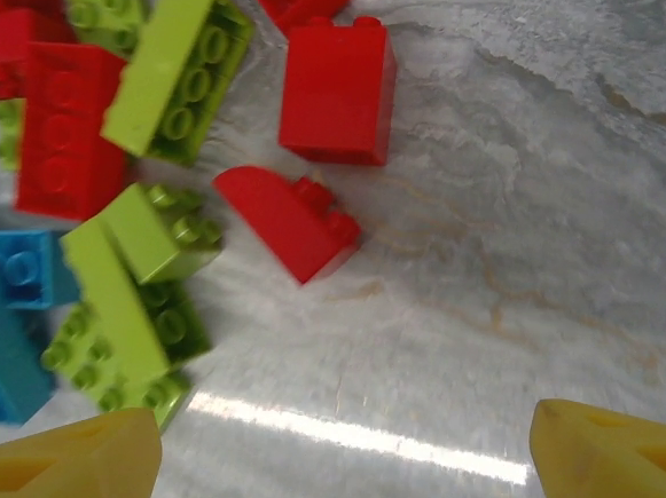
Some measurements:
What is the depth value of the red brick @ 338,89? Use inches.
5.5 inches
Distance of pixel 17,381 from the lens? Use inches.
7.5 inches
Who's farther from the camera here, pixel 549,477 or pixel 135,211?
pixel 135,211
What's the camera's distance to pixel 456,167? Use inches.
6.4 inches
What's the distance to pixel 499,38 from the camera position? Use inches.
6.2 inches
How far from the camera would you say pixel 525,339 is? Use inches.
6.2 inches
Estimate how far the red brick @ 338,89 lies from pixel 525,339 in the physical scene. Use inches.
4.2 inches
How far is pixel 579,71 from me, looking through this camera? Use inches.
6.0 inches
